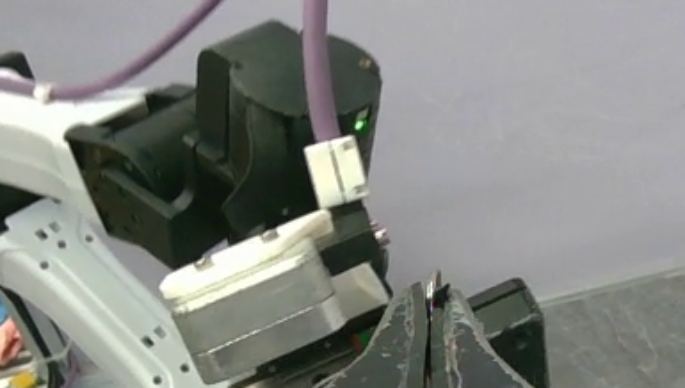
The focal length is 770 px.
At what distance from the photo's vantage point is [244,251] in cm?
21.2

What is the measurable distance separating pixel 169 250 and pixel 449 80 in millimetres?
454

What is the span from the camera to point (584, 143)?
76.9cm

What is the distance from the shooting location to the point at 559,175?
2.579 feet

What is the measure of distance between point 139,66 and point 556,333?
17.53 inches

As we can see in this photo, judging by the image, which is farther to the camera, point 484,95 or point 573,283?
point 573,283

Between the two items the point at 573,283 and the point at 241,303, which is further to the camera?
the point at 573,283

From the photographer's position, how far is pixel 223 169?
12.54 inches

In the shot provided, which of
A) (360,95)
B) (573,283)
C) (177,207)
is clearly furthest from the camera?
(573,283)

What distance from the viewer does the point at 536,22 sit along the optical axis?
713 millimetres

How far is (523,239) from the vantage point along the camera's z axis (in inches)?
32.27

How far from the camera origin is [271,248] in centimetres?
20.8

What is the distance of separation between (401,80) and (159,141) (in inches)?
16.39

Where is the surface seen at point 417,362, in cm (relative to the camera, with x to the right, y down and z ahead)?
(1.0, 2.3, 10.3)

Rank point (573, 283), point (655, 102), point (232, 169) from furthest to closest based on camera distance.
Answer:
1. point (573, 283)
2. point (655, 102)
3. point (232, 169)

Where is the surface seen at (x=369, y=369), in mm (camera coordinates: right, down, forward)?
(4, 23, 101)

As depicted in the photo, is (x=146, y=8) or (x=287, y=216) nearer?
(x=287, y=216)

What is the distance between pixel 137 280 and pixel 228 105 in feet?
0.93

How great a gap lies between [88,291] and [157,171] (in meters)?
0.20

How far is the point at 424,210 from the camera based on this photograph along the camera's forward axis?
802 millimetres

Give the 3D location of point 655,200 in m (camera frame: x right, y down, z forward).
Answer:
(0.341, 0.006, 0.801)

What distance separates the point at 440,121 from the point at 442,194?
0.08 meters

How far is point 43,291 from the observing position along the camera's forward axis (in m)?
0.52
